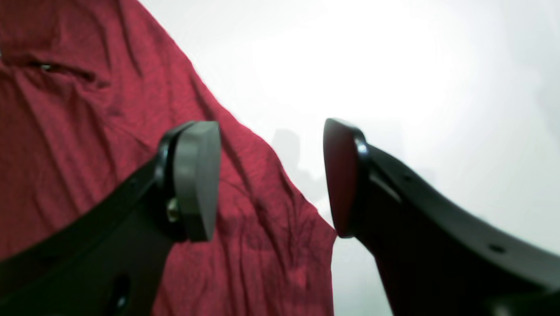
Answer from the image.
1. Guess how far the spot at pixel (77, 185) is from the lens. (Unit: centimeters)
about 22.6 cm
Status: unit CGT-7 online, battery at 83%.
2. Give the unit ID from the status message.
CGT-7
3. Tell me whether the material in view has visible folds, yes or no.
Yes, it does.
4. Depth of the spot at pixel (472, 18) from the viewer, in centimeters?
about 26.0 cm
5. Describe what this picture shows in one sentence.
A wrinkled dark red cloth lies on a plain white surface, with two black gripper fingers reaching in from the bottom of the view.
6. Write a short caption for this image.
Black gripper fingers over a crumpled red cloth on a white surface.
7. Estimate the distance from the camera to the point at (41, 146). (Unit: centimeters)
about 24.2 cm
